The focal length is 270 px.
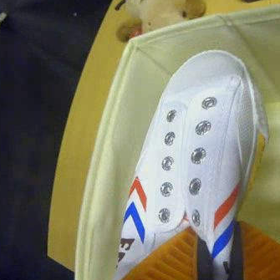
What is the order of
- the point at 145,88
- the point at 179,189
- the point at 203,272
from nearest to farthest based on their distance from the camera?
the point at 203,272, the point at 179,189, the point at 145,88

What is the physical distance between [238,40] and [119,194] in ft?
0.530

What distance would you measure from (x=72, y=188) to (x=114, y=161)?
39.4cm

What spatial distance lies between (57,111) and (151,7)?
2.223ft

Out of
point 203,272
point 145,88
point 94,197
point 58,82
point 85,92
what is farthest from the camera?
point 58,82

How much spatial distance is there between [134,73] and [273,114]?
180 mm

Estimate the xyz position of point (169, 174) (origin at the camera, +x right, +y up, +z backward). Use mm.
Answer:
(16, -23, -158)

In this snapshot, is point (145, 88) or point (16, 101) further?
point (16, 101)

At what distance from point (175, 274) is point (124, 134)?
0.134 meters

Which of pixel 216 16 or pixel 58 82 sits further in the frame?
pixel 58 82

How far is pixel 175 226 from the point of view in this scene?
0.465 feet

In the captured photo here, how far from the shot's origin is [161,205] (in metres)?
0.152

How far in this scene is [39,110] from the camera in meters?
0.969

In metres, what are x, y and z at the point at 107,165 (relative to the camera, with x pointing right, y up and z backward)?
(-0.024, -0.021, -0.199)

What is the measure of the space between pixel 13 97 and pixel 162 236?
923 mm

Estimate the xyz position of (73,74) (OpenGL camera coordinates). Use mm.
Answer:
(-276, 285, -1040)

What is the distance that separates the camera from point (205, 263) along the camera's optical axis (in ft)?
0.350

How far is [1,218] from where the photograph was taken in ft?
2.889

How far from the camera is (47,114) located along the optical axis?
0.988 m

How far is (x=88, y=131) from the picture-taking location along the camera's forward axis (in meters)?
0.575

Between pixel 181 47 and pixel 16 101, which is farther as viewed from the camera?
pixel 16 101

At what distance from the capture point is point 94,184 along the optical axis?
19.2 cm

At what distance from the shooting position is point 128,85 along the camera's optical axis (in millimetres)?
217
